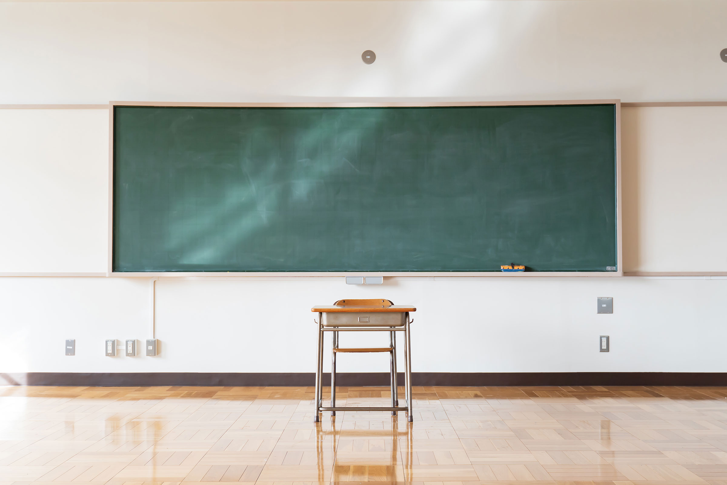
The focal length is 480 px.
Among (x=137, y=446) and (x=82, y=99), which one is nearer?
(x=137, y=446)

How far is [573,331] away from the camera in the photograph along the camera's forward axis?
159 inches

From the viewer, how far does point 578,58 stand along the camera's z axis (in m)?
4.07

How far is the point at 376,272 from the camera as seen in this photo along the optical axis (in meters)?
3.97

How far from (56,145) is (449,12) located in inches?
138

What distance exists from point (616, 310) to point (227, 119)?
12.0 feet

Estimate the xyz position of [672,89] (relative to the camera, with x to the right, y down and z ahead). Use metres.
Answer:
(2.63, -1.30, 4.07)

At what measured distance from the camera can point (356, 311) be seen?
3043 mm

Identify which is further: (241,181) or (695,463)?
(241,181)

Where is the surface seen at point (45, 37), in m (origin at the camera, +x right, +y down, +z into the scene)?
(-2.70, -1.74, 4.06)

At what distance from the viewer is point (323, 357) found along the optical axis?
379 cm

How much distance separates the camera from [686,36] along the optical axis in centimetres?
407

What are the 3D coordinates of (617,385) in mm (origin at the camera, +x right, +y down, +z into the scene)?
(2131, 1202, 4012)

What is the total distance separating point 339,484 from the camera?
217 cm

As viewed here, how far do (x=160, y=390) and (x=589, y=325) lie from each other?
11.8 ft

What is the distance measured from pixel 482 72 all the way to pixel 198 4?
2491 mm

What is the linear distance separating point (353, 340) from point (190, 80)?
2.61 m

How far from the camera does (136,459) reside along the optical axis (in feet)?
8.13

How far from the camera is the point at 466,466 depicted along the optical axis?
93.4 inches

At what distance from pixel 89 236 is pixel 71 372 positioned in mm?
1148
